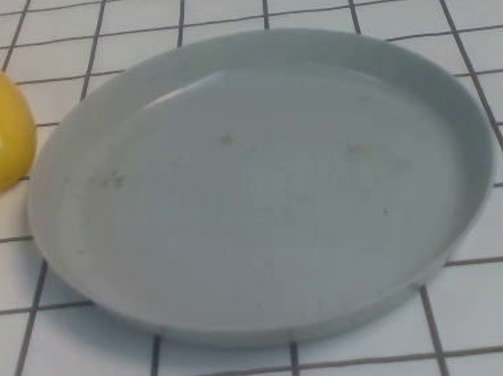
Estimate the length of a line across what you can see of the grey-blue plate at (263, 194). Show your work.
Physical size: about 18.4 cm
Edges: (28, 188), (491, 188)
Size in the image = 491 - 28 = 463 px
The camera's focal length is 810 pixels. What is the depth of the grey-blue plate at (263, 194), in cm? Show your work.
Depth = focal length * physical size / size in the image = 810 * 18.4 / 463 = 32.2 cm
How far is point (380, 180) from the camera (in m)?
0.33
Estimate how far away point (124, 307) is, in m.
0.30
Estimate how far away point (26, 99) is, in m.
0.41
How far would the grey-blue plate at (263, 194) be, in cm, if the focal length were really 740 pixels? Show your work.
Depth = focal length * physical size / size in the image = 740 * 18.4 / 463 = 29.4 cm
